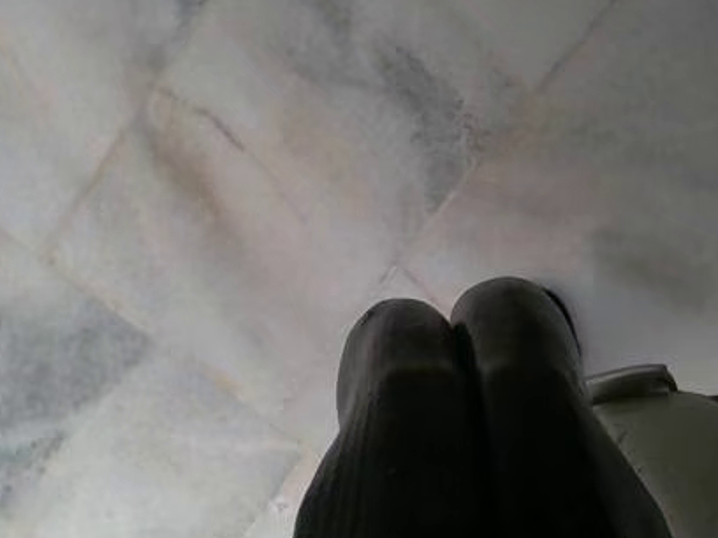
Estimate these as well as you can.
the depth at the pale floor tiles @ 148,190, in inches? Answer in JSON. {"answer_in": 26.8}
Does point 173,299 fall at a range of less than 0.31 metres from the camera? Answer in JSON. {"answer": false}
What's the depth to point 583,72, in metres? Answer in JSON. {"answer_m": 0.618}
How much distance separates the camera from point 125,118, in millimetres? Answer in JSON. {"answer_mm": 680}
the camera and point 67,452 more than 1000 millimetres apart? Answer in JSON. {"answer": false}
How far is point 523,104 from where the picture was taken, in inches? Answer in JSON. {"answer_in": 24.7}
